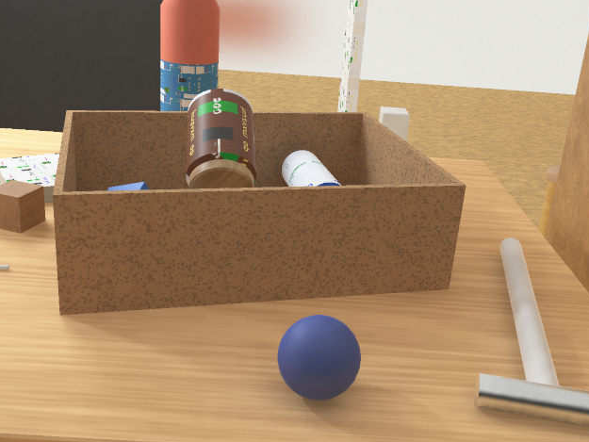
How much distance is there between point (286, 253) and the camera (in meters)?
0.697

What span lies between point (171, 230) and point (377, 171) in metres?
0.362

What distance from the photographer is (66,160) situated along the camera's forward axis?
704mm

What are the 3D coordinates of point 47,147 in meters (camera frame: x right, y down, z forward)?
(-0.394, -0.117, 1.126)

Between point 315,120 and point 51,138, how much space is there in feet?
1.583

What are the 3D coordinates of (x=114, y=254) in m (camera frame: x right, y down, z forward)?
(-0.166, 0.031, 0.652)

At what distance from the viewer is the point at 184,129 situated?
0.921 metres

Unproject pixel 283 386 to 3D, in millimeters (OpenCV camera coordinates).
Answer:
(-9, 136, 582)

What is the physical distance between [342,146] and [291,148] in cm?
7.4

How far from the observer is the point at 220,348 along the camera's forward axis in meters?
0.629

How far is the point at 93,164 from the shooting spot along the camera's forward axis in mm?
909

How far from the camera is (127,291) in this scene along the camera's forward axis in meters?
0.670

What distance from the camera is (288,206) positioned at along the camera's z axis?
677 millimetres

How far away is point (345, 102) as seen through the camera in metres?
1.998

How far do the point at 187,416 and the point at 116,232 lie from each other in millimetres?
191

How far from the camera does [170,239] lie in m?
0.660

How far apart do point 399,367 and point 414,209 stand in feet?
0.560

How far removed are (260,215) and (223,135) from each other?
4.26 inches
